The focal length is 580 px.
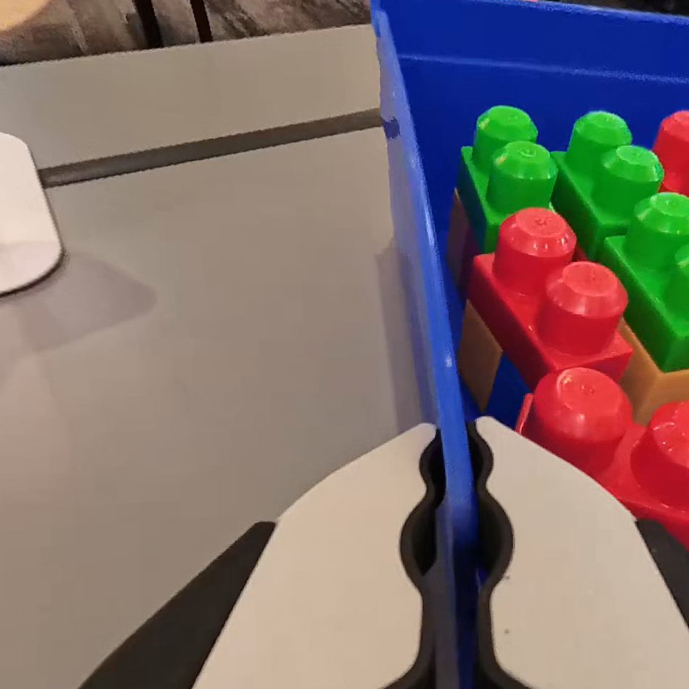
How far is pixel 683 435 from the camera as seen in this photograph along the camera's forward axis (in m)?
0.131

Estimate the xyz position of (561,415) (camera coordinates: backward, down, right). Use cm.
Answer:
(-13.9, 1.8, 5.6)

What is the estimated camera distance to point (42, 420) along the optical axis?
0.275 meters

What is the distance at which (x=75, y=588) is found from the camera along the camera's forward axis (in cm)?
21.4

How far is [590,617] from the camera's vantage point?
66 mm

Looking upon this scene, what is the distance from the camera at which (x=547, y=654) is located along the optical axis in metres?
0.062

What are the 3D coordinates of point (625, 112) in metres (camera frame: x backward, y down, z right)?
(-0.314, -0.118, 0.151)

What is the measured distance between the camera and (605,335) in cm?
17.7

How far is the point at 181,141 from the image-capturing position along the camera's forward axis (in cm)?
45.2

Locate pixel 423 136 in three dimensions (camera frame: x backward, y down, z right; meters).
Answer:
(-0.325, -0.100, 0.046)

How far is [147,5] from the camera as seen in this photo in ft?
7.896

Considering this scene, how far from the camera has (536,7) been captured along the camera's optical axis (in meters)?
0.297
